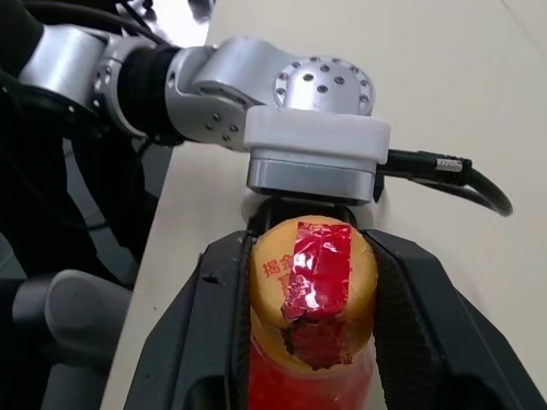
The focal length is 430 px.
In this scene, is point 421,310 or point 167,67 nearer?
point 421,310

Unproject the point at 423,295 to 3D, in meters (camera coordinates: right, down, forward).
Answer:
(0.024, 0.015, 0.070)

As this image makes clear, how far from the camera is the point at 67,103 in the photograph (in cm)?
25.4

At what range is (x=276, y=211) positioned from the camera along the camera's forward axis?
173mm

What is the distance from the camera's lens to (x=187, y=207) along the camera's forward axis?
368 millimetres

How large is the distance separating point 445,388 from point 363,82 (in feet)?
0.604

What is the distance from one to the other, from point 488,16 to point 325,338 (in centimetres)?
56.6

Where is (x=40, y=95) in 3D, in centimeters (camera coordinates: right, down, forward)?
(-13.8, -6.5, 25.0)

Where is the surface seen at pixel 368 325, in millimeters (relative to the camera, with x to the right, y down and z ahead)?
(19, 24, 86)

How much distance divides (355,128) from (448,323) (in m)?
0.093

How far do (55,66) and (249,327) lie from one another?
9.47 inches

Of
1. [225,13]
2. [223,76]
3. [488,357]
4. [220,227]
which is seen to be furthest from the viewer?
[225,13]

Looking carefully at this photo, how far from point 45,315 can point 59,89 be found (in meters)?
0.249

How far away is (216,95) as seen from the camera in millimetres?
228

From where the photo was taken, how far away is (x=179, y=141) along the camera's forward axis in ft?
0.926

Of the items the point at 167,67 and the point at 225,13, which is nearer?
the point at 167,67

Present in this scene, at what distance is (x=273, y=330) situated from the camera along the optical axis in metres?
0.082

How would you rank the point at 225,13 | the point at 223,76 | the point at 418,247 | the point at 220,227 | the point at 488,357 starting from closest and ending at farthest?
the point at 488,357
the point at 418,247
the point at 223,76
the point at 220,227
the point at 225,13

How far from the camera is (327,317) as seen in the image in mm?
79

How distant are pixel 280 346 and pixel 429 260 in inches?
1.29

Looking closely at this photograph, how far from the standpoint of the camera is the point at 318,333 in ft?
0.266

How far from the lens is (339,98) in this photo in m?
0.212

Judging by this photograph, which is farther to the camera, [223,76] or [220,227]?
[220,227]
